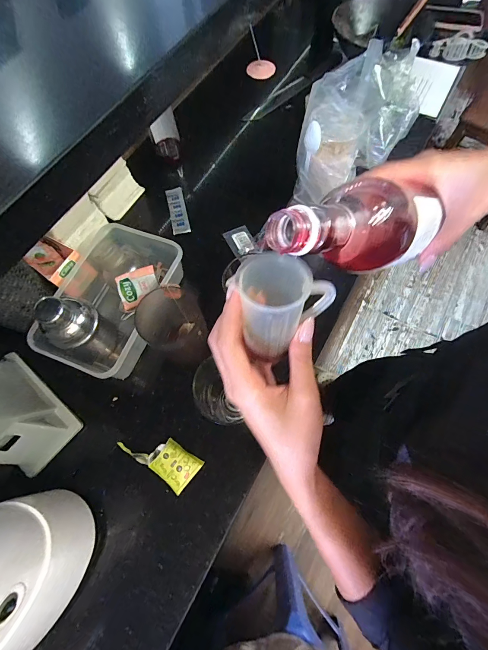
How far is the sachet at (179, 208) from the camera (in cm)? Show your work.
Edge pixels: (172, 189), (182, 234)
Real size: about 10.0 cm
Size in pixels = sqrt((182 - 172)^2 + (234 - 189)^2) = 46 px
Focal length: about 300 px
Depth = focal length * real size / size in pixels = 300 * 10.0 / 46 = 65.2 cm
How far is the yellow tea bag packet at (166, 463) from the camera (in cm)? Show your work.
Edge pixels: (117, 442), (180, 495)
Real size: about 12.4 cm
Size in pixels = sqrt((180 - 117)^2 + (495 - 442)^2) = 82 px
Depth = focal length * real size / size in pixels = 300 * 12.4 / 82 = 45.4 cm
